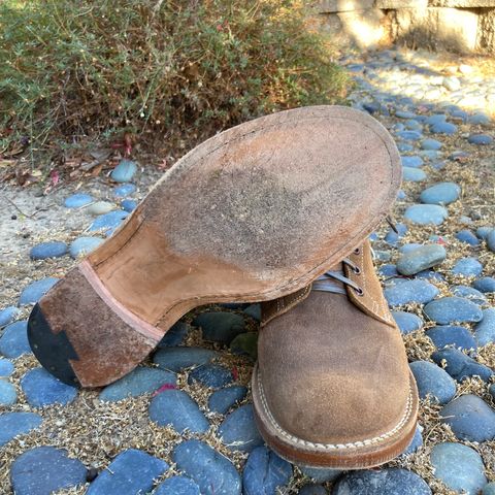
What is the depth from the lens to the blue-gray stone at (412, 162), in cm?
80.2
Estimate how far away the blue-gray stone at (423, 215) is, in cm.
66.0
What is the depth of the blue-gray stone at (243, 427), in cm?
37.5
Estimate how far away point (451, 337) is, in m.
0.450
